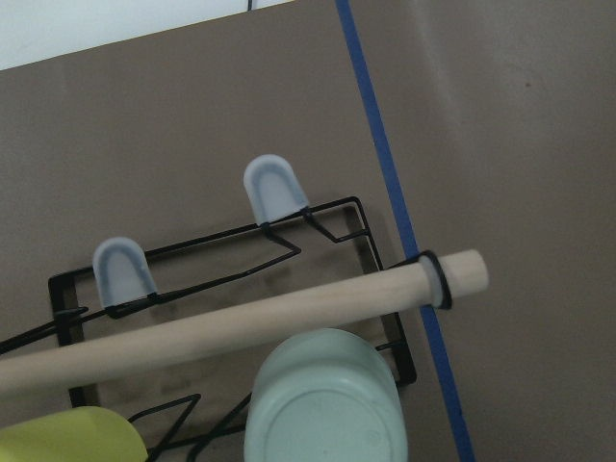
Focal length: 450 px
In camera coordinates, the spot at (x=484, y=427) has a depth of 29.9 cm.
Comparing the spot at (x=525, y=421) with the spot at (x=97, y=162), the object at greater depth is the spot at (x=97, y=162).
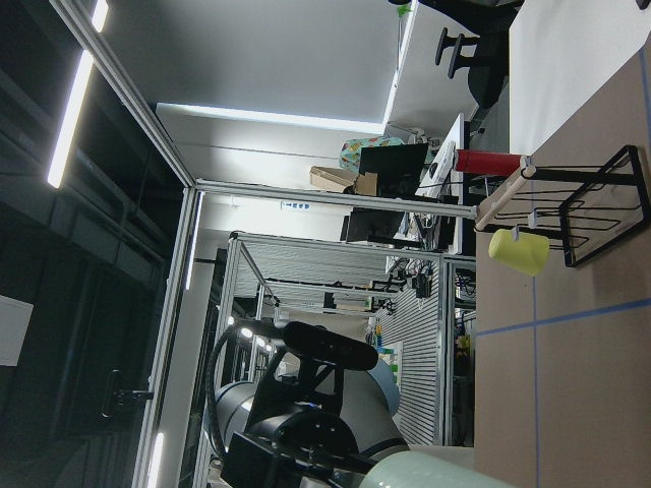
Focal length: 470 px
In camera coordinates, the spot at (x=404, y=301) has a depth of 282.0 cm.
Comparing the spot at (x=326, y=454) with the spot at (x=543, y=133), the object at greater depth is the spot at (x=543, y=133).
